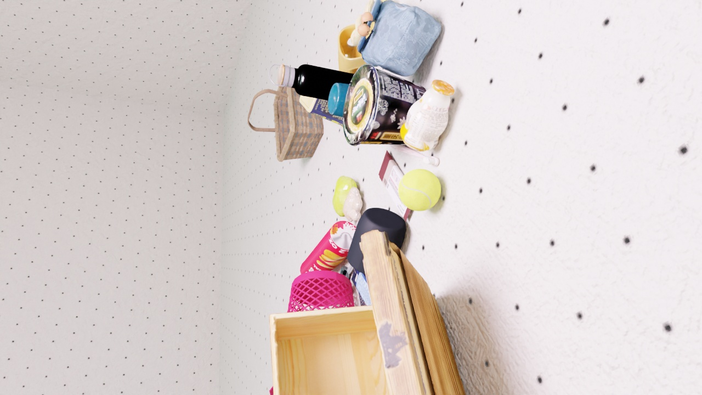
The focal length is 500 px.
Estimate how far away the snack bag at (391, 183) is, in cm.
90.8
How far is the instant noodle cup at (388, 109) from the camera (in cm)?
85.5
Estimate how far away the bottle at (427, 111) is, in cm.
77.1
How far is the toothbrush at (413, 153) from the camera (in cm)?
86.9
